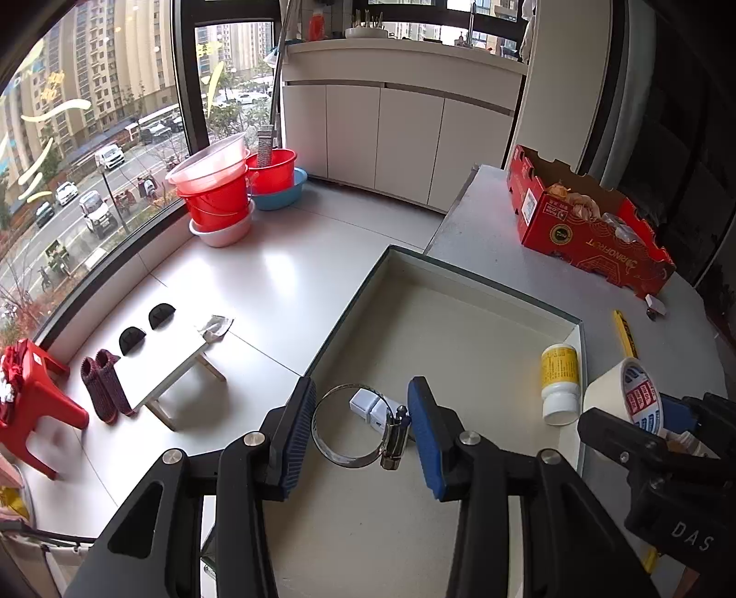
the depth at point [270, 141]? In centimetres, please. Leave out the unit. 113.4
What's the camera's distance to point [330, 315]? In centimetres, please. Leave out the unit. 93.5
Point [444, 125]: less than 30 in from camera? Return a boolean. false
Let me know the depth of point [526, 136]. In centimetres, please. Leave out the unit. 70.6
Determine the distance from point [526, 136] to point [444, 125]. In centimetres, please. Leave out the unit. 35.9
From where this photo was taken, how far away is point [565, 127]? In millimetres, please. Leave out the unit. 596
